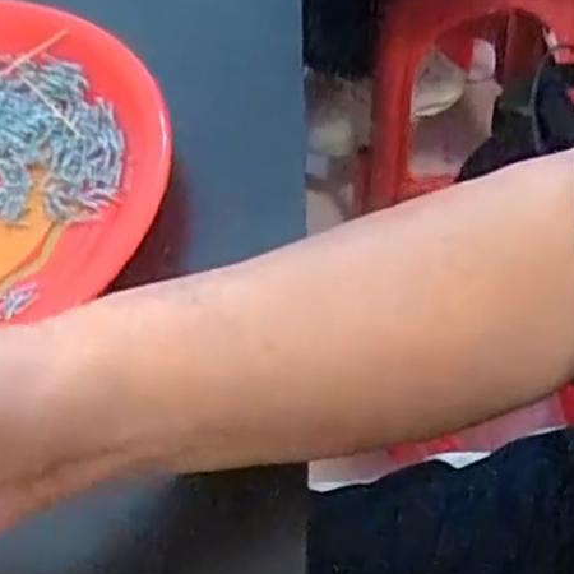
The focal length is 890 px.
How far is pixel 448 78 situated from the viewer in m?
1.25

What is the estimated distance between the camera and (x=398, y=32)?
1.23m

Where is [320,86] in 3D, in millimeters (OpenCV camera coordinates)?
(48, -275, 1274)

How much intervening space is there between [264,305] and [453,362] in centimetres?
7.1

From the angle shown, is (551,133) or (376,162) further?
(376,162)

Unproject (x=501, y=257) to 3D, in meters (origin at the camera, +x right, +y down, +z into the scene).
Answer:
(0.075, -0.010, 0.310)

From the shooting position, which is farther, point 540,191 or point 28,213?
point 28,213

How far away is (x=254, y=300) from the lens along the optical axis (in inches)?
10.53

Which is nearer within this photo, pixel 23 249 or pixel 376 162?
pixel 23 249

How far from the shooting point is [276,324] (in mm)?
264

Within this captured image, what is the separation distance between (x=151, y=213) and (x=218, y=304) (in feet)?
0.40

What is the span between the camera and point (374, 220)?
1.019ft

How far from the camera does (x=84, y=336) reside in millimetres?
237

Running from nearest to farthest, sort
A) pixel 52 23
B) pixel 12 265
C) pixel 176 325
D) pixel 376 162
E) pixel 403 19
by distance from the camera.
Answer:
pixel 176 325 → pixel 12 265 → pixel 52 23 → pixel 403 19 → pixel 376 162

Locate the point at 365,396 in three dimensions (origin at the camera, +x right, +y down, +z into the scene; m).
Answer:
(0.025, 0.035, 0.281)

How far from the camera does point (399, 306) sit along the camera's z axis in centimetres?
28.6

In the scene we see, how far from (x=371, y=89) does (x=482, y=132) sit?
0.24 metres

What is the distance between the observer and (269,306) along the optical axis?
0.879 ft

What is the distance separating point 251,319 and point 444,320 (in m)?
0.07

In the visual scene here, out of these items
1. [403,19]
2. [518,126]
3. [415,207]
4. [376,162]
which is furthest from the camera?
[376,162]

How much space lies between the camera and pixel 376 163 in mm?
1380

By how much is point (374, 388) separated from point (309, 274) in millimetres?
42
